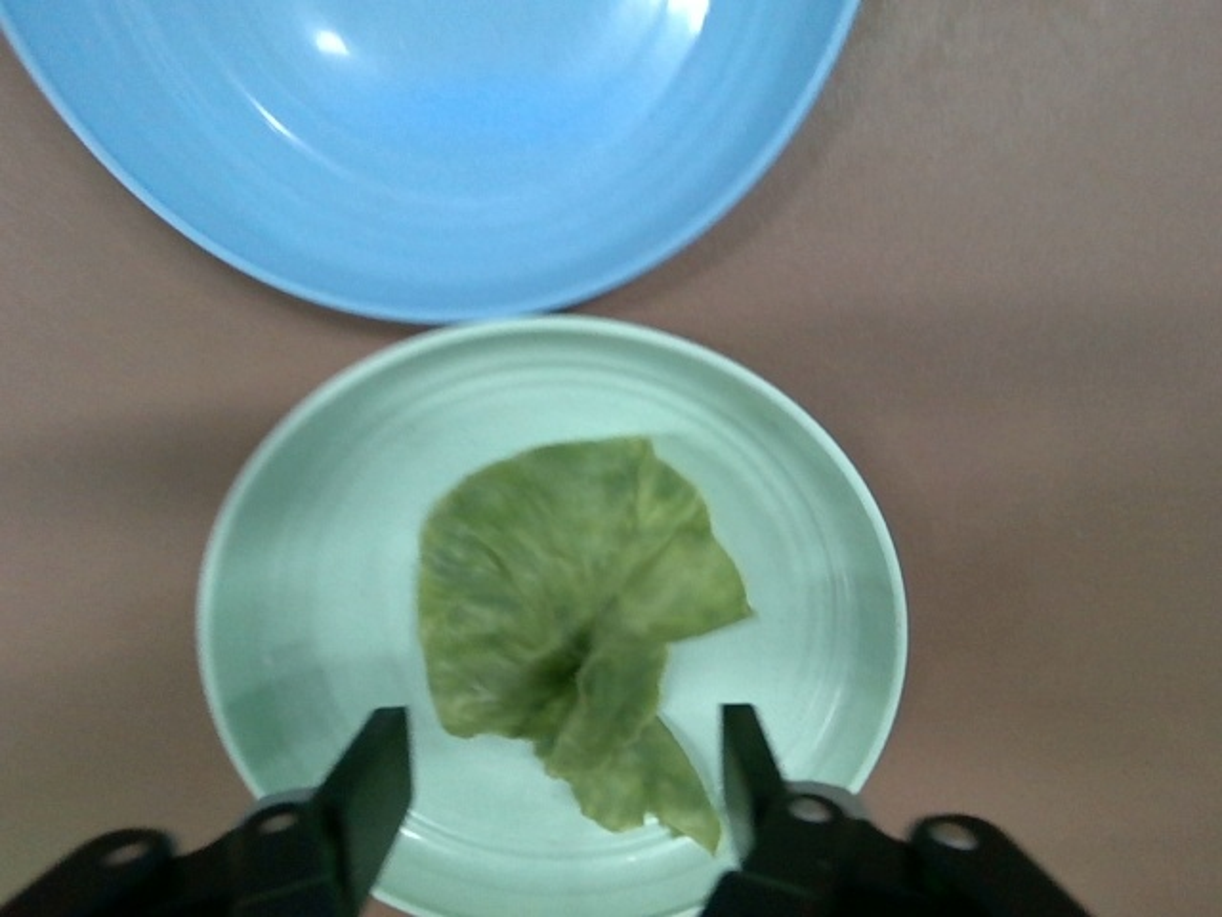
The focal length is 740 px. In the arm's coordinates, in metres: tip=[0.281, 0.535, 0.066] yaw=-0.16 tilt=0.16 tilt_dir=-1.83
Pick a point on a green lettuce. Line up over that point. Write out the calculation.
Green lettuce: pixel (575, 558)
Going straight down, the gripper lands at: (577, 627)
Gap right in the image ≈ 0.000 m
Gap up in the image ≈ 0.020 m
Image right, in the arm's axes = (cos(yaw), sin(yaw)) = (cos(-0.16), sin(-0.16)) = (0.987, -0.159)
Image up, in the arm's axes = (-sin(yaw), cos(yaw)) = (0.159, 0.987)
Move = gap right · image right + gap up · image up = 0.000 · (0.987, -0.159) + 0.020 · (0.159, 0.987) = (0.003, 0.020) m
Goal = tip + move = (0.281, 0.535) + (0.003, 0.020) = (0.284, 0.555) m
Distance to move = √(0.003² + 0.020²) = 0.02022 m
Lined up before moving (within 0.02 m)? 0.02022 ≥ 0.02, so no
